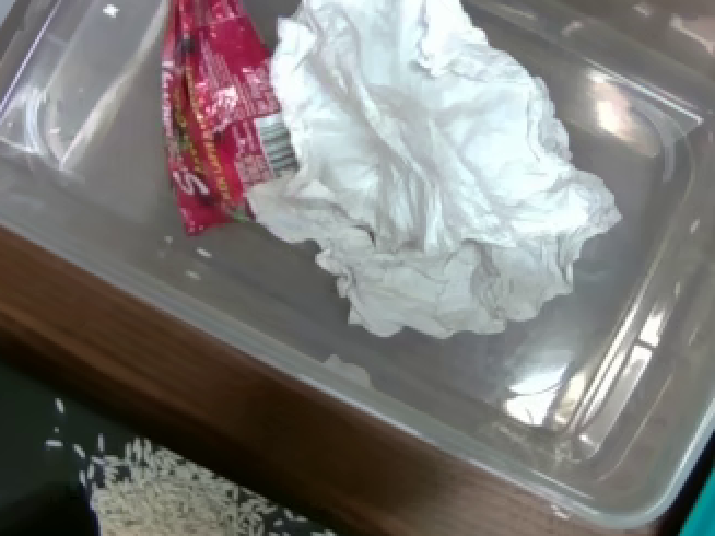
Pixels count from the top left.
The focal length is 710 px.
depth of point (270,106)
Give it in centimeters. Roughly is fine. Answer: 31
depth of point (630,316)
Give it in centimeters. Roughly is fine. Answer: 31
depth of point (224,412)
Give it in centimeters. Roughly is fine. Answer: 32
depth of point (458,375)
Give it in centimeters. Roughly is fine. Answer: 31
